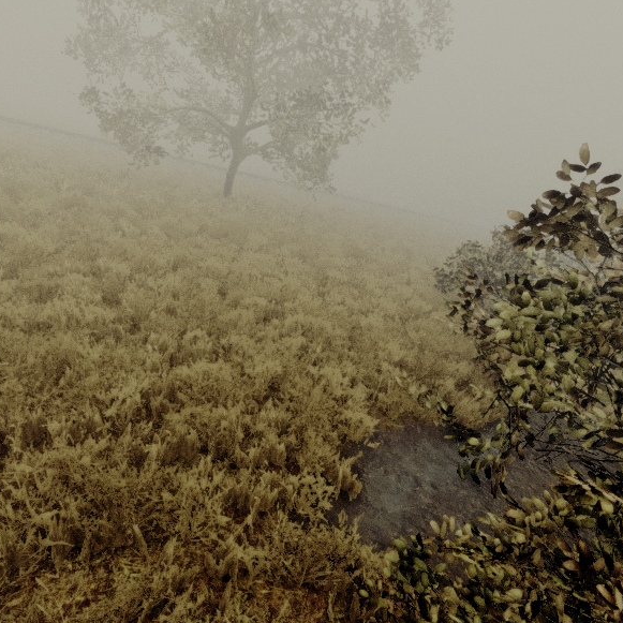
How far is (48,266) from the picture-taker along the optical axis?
20.3ft

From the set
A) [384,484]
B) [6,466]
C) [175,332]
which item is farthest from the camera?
[175,332]

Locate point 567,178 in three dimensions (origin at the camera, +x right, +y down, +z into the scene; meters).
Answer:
(2.36, -1.22, 3.16)

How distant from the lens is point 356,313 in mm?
8237

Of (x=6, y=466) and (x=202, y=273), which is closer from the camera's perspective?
(x=6, y=466)

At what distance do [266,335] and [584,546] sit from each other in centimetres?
488

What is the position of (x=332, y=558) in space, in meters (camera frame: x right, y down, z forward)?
(0.17, 2.00, 2.75)

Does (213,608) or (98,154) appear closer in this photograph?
(213,608)

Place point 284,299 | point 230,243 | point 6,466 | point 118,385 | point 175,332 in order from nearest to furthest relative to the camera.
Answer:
point 6,466, point 118,385, point 175,332, point 284,299, point 230,243

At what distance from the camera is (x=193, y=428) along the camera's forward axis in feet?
12.1

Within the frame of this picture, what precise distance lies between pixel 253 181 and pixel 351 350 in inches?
1072

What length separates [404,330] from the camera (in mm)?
7786

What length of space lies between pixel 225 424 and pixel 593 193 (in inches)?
159

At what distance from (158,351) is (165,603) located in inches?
108

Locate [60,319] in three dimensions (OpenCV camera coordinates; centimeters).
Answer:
(-334, 10, 458)

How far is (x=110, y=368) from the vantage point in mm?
3994

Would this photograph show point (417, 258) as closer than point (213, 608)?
No

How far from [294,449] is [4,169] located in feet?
42.1

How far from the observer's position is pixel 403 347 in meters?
6.69

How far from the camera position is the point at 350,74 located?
16326mm

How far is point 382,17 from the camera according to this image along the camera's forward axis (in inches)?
512

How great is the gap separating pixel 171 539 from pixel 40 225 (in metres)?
8.48

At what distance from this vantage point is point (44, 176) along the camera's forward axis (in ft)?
39.7
